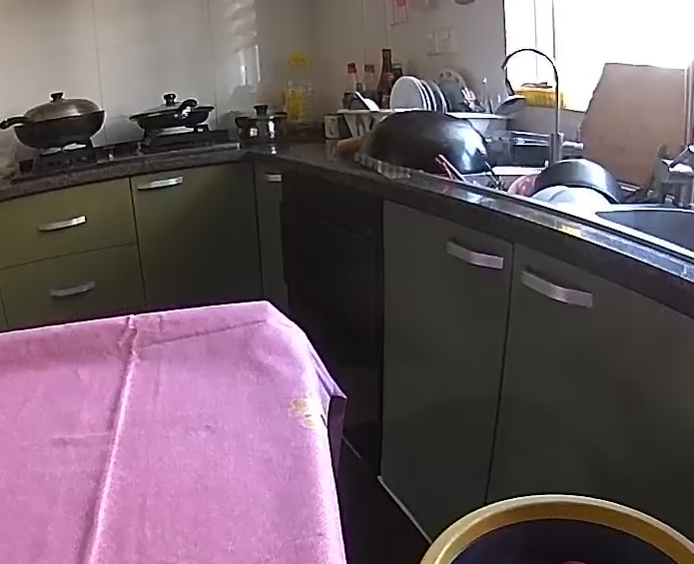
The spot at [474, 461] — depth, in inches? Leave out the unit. 39.8
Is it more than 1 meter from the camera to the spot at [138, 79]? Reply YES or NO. YES
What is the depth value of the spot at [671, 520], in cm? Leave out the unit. 60.5
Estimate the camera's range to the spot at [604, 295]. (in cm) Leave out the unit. 69.5
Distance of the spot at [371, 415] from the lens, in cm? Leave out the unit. 140.2
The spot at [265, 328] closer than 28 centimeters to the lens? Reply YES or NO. NO
